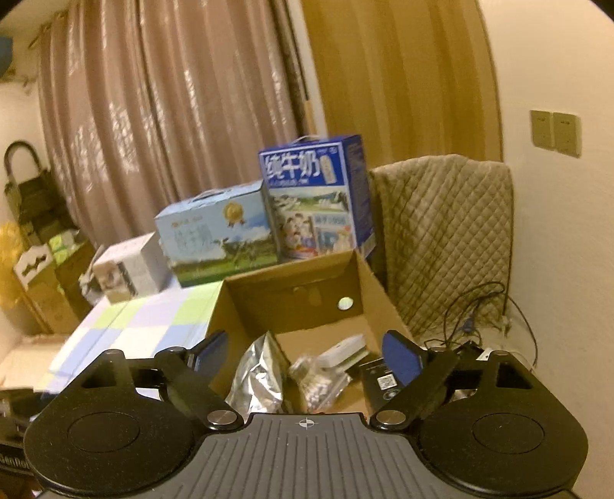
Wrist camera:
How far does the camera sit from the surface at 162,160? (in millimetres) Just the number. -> 1415
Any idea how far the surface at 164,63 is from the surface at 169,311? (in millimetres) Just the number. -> 1423
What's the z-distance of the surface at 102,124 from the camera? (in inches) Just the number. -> 52.3
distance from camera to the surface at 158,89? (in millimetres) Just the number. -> 1253
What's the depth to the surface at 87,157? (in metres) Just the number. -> 1.399
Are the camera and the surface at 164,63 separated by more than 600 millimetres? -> yes
